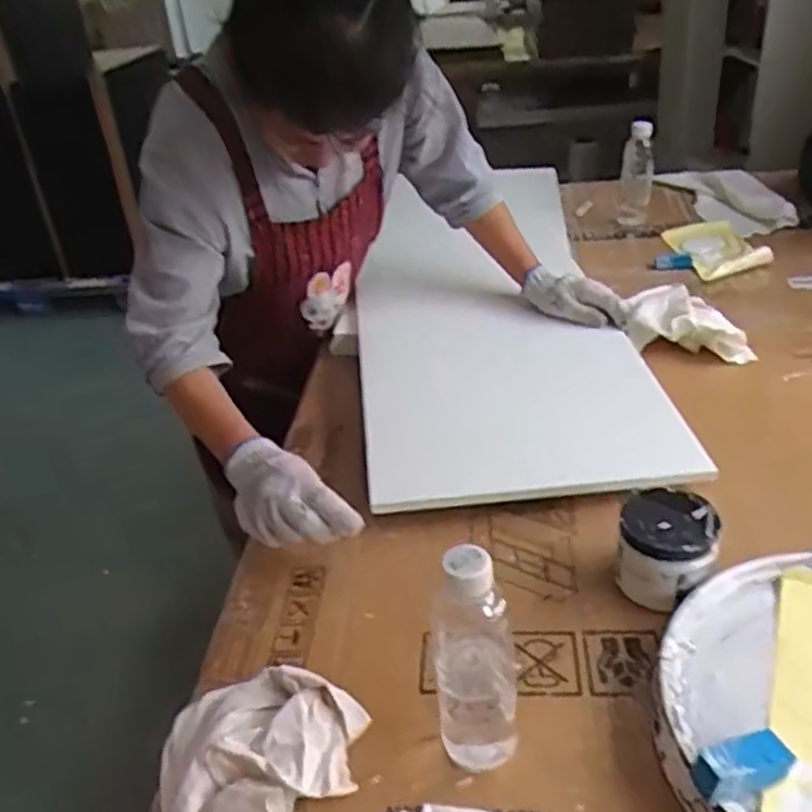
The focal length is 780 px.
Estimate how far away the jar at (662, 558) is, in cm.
68.5
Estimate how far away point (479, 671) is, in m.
0.520
